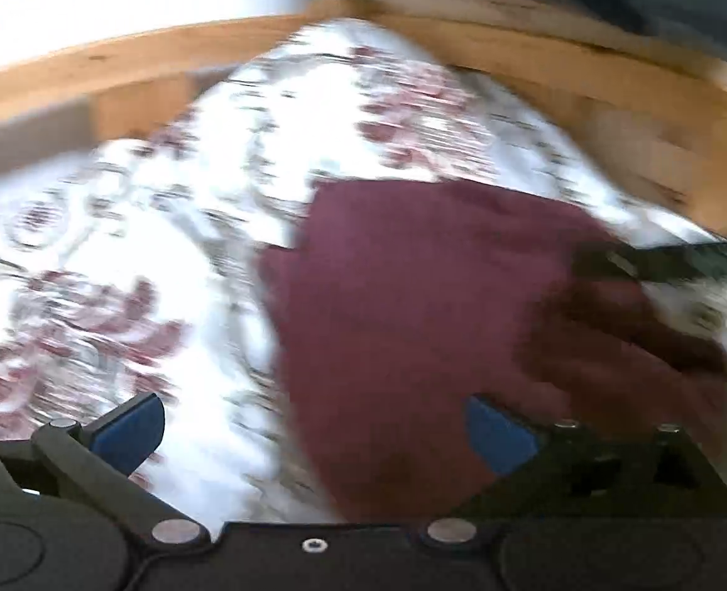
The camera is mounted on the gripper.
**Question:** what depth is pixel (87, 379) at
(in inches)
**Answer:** Its depth is about 9.7 inches.

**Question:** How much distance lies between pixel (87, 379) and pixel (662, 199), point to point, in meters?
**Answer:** roughly 0.540 meters

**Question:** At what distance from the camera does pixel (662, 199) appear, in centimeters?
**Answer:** 42.1 centimeters or so.

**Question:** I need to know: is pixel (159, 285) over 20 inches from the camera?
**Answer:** Nope.

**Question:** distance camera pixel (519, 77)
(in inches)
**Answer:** Pixel (519, 77) sits about 18.0 inches away.

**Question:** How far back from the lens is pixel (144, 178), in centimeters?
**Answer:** It's 38.2 centimeters away.

